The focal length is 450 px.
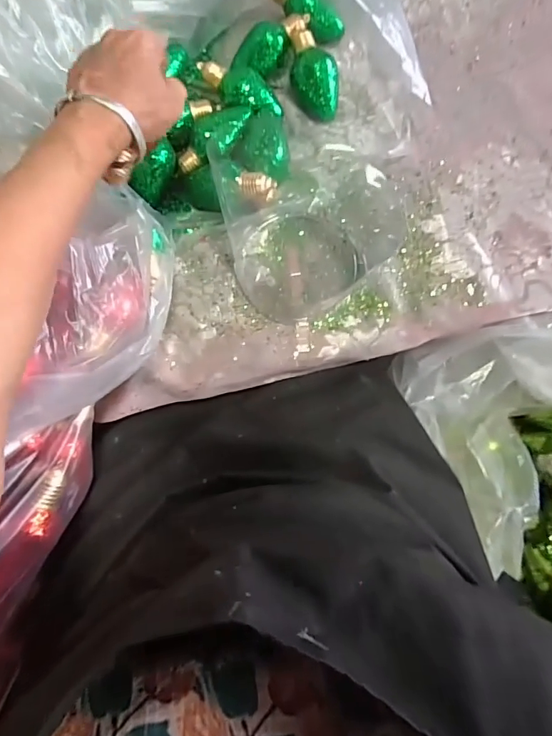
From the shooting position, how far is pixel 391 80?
19.98 inches

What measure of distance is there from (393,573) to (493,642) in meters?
0.04

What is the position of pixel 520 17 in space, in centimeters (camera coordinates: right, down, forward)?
(30.1, -43.3, 53.4)

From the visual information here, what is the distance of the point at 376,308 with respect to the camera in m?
0.46

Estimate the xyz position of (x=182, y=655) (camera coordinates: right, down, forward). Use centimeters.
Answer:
(-3.7, 11.0, 18.4)

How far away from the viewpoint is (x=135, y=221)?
1.144ft

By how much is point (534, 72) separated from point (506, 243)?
0.759ft

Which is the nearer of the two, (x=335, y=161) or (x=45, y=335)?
(x=45, y=335)

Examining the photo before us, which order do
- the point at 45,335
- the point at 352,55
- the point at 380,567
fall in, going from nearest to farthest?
the point at 380,567 → the point at 45,335 → the point at 352,55

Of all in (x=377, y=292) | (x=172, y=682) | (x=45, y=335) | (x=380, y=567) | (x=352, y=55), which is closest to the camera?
(x=172, y=682)

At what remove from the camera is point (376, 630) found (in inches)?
7.44

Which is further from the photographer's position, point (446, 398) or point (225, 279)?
point (446, 398)

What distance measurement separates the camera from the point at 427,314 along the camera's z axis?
0.46 metres

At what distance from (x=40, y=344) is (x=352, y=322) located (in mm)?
283

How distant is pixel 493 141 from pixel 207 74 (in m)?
0.33

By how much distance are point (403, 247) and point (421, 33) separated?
30.0 centimetres

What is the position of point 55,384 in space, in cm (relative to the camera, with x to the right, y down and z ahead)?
(-15.6, 1.1, 31.6)

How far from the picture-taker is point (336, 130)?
50.6 centimetres

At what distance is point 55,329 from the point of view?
32.4cm

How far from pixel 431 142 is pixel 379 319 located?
0.724 feet

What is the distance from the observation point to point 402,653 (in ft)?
0.60

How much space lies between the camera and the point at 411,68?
42.3 cm

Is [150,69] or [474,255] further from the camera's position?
[474,255]
